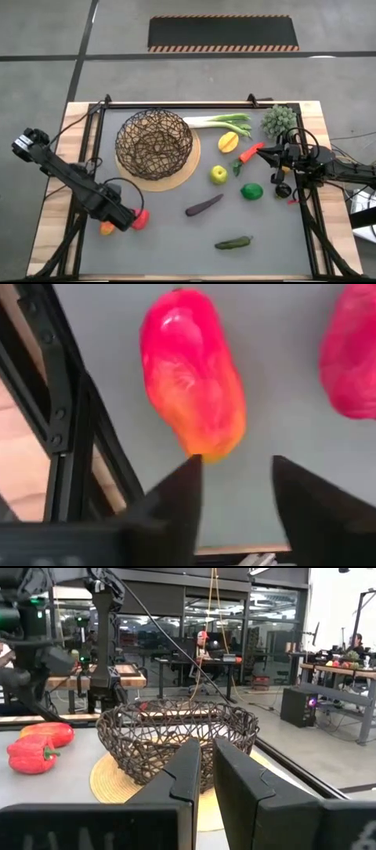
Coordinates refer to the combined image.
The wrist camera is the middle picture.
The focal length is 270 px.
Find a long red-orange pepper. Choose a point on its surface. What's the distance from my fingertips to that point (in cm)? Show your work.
Where the fingertips would meet: at (238, 466), depth ≈ 11.0 cm
Long red-orange pepper: at (192, 376), depth ≈ 14.4 cm
Ahead = object depth − fingertip depth = 14.4 − 11.0 = 3.4 cm
Right of the fingertips ≈ -2.1 cm
Down from the fingertips ≈ -4.2 cm
Straight-line distance = √(ahead² + right² + down²) = √(3.4² + (-2.1)² + (-4.2)²) = 5.8 cm
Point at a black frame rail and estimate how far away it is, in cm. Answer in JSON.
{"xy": [71, 425], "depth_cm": 18.5}
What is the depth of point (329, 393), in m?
0.150
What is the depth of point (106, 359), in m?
0.199
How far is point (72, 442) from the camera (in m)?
0.183
